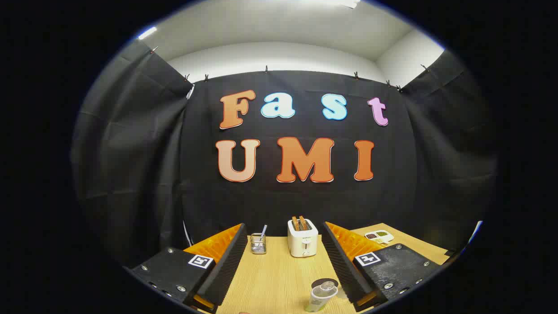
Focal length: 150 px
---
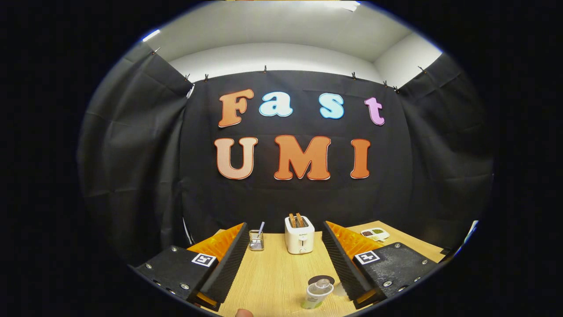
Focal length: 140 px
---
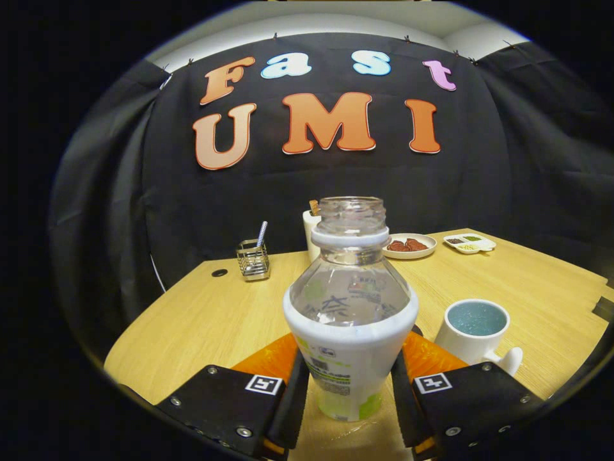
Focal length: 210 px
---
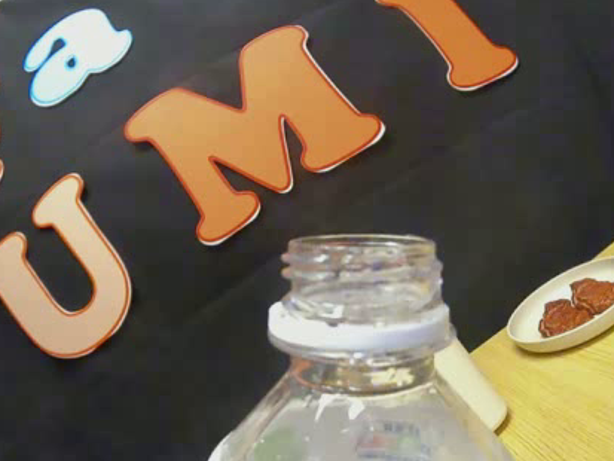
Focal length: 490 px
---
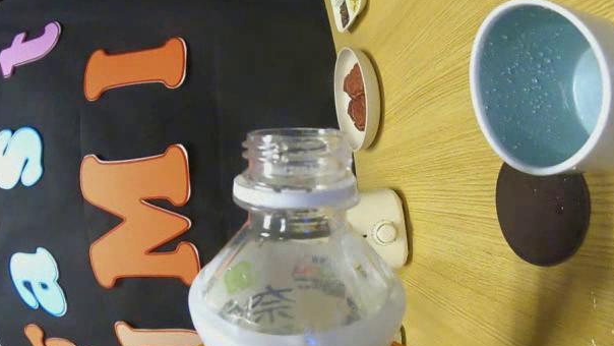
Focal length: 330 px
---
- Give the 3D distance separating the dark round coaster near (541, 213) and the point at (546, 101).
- 106 mm.
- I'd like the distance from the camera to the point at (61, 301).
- 644 mm.
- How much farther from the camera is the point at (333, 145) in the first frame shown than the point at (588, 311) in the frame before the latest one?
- 340 mm.
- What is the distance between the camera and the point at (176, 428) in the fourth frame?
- 695 mm.
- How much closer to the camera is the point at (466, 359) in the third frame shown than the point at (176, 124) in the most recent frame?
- 574 mm.
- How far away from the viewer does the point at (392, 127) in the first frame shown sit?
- 876 mm.
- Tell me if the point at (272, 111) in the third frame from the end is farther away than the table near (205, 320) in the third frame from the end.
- Yes.
